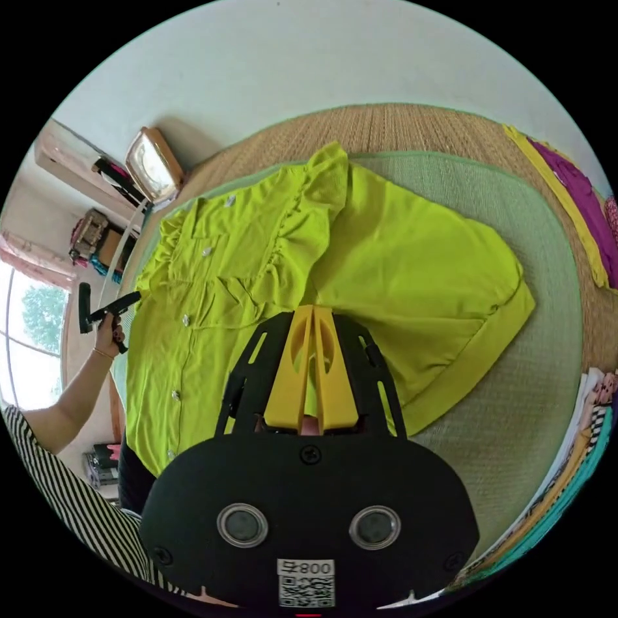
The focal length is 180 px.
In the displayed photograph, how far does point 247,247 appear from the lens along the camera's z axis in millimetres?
272

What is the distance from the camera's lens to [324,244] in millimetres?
201

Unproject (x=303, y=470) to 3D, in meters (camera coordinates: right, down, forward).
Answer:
(-0.002, 0.046, 0.040)

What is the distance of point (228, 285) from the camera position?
10.35 inches

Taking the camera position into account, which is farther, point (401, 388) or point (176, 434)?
point (176, 434)

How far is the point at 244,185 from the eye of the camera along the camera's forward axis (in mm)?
353

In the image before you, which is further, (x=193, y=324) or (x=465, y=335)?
(x=193, y=324)

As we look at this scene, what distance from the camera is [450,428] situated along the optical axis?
121mm

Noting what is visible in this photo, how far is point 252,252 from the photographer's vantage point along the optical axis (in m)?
0.265

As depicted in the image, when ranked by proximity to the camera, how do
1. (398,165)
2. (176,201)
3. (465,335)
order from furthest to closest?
(176,201) → (398,165) → (465,335)

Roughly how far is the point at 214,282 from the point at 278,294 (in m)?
0.139

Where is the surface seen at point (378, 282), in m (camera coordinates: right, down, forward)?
(0.072, -0.028, 0.178)

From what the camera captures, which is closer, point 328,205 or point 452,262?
point 452,262

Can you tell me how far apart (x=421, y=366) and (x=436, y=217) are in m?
0.166

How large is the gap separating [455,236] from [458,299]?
71mm

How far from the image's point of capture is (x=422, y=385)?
14.0cm

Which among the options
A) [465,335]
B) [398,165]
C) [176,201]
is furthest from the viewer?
[176,201]

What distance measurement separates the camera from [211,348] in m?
0.252

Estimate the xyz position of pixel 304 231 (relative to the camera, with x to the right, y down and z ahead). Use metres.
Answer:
(-0.006, -0.099, 0.221)

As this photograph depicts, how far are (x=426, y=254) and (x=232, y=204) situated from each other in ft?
1.263

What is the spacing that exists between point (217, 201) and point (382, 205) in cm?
39.0

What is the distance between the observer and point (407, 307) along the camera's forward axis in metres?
0.158

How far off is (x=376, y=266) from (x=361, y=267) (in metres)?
0.016
